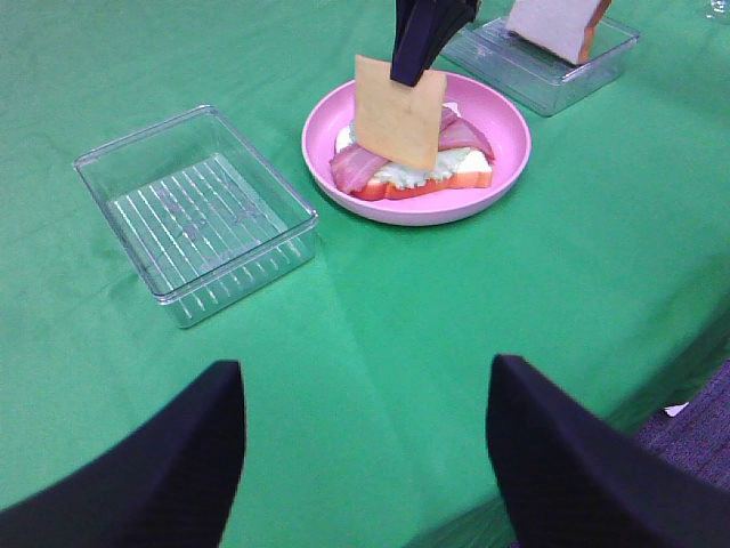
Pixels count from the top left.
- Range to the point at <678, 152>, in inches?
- about 21.4 in
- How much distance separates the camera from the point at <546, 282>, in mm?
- about 448 mm
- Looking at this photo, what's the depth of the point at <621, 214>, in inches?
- about 19.4 in
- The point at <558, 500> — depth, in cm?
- about 8.5 cm
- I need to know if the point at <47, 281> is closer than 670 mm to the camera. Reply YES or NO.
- YES
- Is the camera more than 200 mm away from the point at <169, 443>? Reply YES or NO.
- NO
